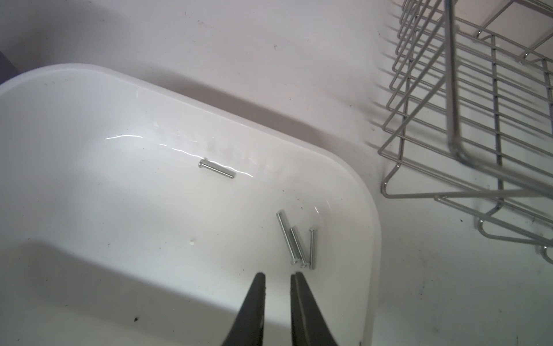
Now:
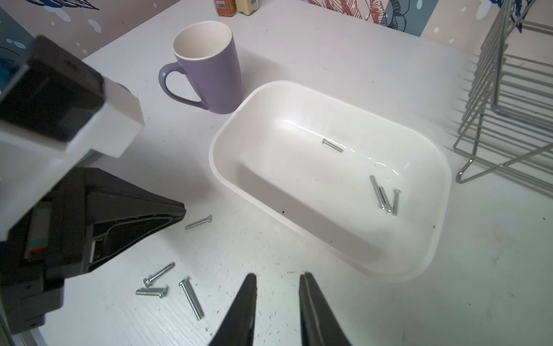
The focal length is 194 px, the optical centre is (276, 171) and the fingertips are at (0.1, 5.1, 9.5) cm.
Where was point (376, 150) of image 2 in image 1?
[281, 173]
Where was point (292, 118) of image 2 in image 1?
[140, 131]
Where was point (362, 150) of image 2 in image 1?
[262, 172]
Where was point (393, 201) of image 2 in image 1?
[310, 248]
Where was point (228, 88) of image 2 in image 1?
out of view
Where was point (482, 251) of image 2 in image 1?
[409, 283]
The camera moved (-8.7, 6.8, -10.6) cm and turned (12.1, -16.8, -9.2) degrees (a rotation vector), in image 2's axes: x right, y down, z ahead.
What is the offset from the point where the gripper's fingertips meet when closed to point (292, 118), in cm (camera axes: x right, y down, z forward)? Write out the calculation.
Match in image 1: (140, 131)
Lens distortion: small
Corrected for the turn = (140, 131) rotated by (-12.1, 16.8, 9.2) degrees = (218, 161)
Disparity in x = 218 - 292 = -74 px
Pixels from centre = 218 - 276 = -58 px
Depth = (focal length * move right - pixels from centre * move ahead) / disparity = (194 * (-8.7) - (-58) * (-10.6)) / (-74) = (-1687.8 - 614.8) / (-74) = -2302.6 / (-74) = 31.1 cm
Right of the camera ≈ 2.5 cm
Down from the camera ≈ -7.8 cm
Offset = (right, down, depth) - fingertips = (2.5, -7.8, 31.1) - (0.1, 5.1, 9.5) = (2.4, -12.9, 21.6) cm
Between the fingers? no
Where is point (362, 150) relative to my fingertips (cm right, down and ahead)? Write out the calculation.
Match in image 1: (262, 172)
Lens distortion: small
Corrected for the turn = (262, 172) rotated by (-12.1, 16.8, 9.2) degrees = (317, 217)
Disparity in y = 217 - 150 = 67 px
Pixels from centre = 217 - 171 = 46 px
Depth = (focal length * move down - pixels from centre * move ahead) / disparity = (194 * 6.8 - 46 * (-10.6)) / 67 = (1319.2 - (-487.6)) / 67 = 1806.8 / 67 = 27.0 cm
Right of the camera ≈ 11.9 cm
Down from the camera ≈ -2.7 cm
Offset = (right, down, depth) - fingertips = (11.9, -2.7, 27.0) - (0.1, 5.1, 9.5) = (11.8, -7.8, 17.5) cm
Between the fingers? no
